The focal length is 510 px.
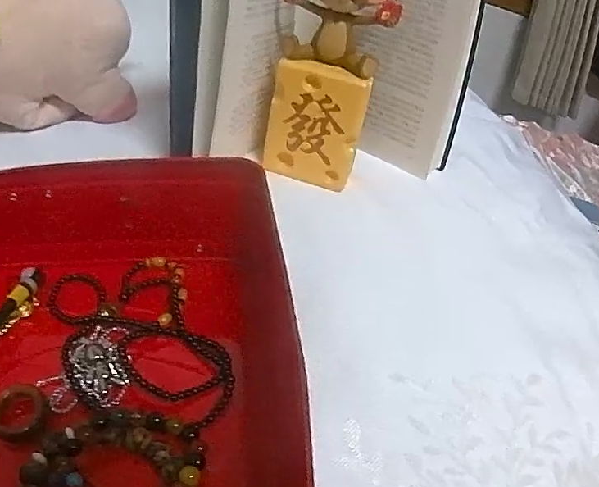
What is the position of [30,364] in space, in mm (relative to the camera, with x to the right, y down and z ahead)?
(-130, 56, 214)

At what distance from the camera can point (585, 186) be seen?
130.9 cm

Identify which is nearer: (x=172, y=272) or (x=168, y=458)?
(x=168, y=458)

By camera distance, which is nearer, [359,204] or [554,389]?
[554,389]

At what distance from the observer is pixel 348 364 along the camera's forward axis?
245 millimetres

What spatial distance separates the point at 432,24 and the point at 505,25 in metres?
1.860

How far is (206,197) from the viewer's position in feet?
0.856

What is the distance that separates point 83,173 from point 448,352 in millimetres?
214

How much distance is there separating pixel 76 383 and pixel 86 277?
76 millimetres

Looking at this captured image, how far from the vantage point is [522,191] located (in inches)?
17.08

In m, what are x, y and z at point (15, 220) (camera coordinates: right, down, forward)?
(-0.155, -0.019, 0.249)

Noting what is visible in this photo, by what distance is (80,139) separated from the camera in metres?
0.396

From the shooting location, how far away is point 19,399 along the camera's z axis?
19.5cm

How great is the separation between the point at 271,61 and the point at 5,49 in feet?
0.677

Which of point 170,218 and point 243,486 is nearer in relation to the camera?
point 243,486

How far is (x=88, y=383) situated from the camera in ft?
0.664

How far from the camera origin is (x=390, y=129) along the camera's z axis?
1.335ft

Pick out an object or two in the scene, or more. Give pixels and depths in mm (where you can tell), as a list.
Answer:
- red tray [283,321]: 174 mm
- brown ring [20,412]
- open book [433,22]: 341 mm
- yellow block [321,107]: 348 mm
- silver pendant [96,361]: 210 mm
